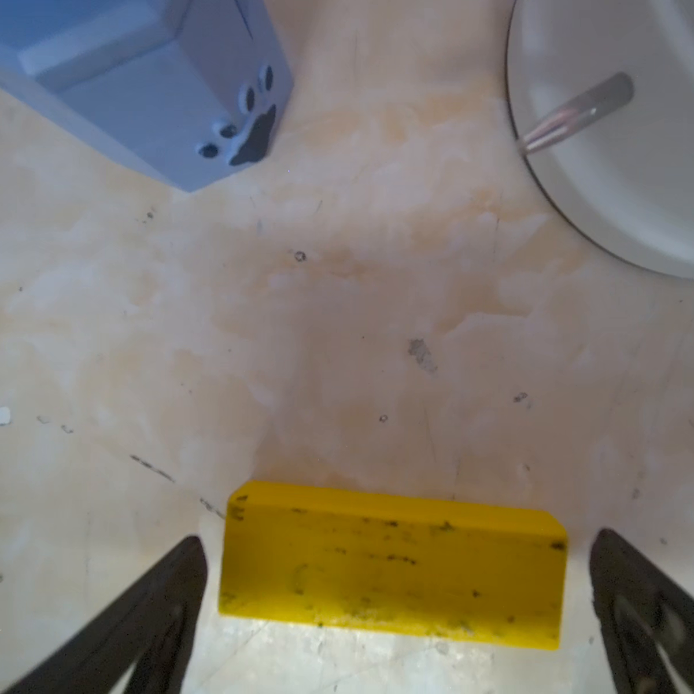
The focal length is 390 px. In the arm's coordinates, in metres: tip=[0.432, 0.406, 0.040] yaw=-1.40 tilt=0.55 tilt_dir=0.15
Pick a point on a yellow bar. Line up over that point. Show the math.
Yellow bar: pixel (391, 571)
Going straight down, the gripper lands at: (391, 551)
Offset right in the picture: about 0.000 m
Offset up in the picture: about -0.005 m
Picture right, in the arm's axes = (cos(yaw), sin(yaw)) = (cos(-1.40), sin(-1.40)) = (0.170, -0.985)
Picture up, in the arm's axes = (-sin(yaw), cos(yaw)) = (0.985, 0.170)
Move = offset right * picture right + offset up * picture up = 0.000 * (0.170, -0.985) + (-0.005) * (0.985, 0.170) = (-0.005, -0.001) m
New position = tip + move = (0.432, 0.406) + (-0.005, -0.001) = (0.427, 0.405) m
Distance to move = sqrt((-0.005)^2 + (-0.001)^2) = 0.005 m
Lined up before moving (within 0.02 m)? 0.005 < 0.02, so yes
